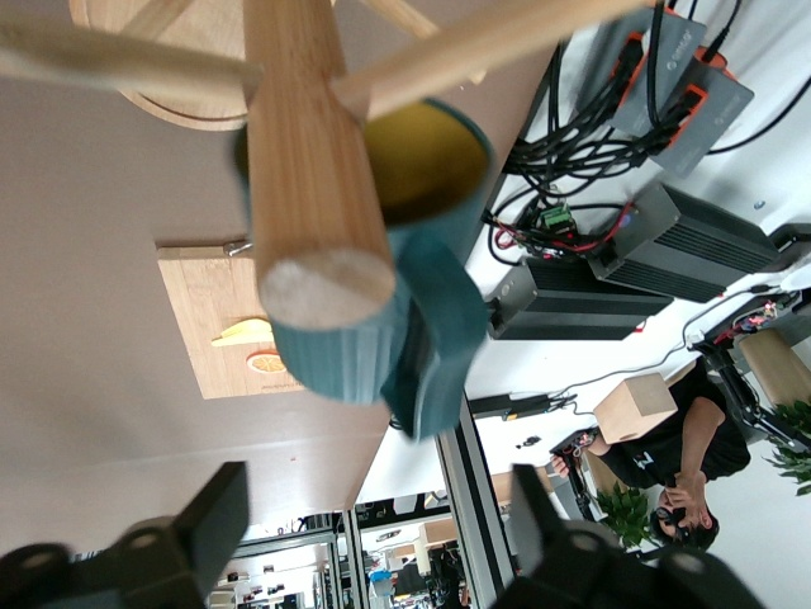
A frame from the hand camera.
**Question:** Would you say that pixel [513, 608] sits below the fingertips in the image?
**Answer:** Yes.

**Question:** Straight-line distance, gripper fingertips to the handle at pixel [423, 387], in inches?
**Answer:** About 2.6 in.

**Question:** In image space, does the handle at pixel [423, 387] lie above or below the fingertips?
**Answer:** Above.

